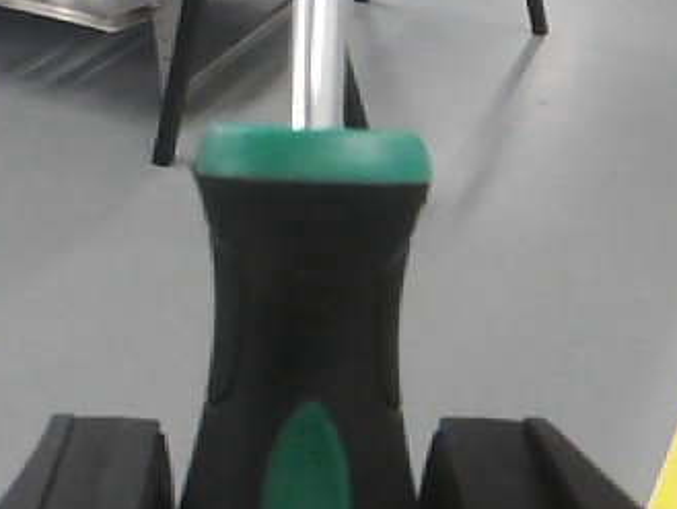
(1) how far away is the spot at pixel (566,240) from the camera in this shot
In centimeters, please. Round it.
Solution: about 173 centimeters
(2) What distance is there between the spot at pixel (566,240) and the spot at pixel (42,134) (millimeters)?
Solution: about 1296 millimeters
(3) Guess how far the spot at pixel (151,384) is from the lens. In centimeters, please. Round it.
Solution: about 170 centimeters
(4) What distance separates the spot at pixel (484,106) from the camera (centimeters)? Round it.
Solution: about 212 centimeters
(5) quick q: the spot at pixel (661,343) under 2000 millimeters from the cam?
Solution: yes
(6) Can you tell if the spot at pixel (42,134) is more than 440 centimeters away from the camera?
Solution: no
